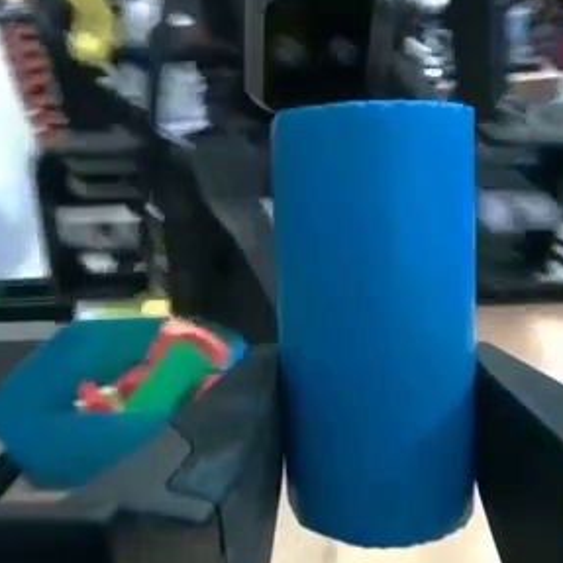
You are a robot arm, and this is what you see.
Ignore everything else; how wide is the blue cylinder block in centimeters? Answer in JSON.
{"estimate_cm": 2.7}
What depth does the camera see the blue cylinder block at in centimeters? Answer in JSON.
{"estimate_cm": 8.1}
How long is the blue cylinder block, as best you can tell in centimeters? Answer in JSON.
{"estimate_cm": 5.8}
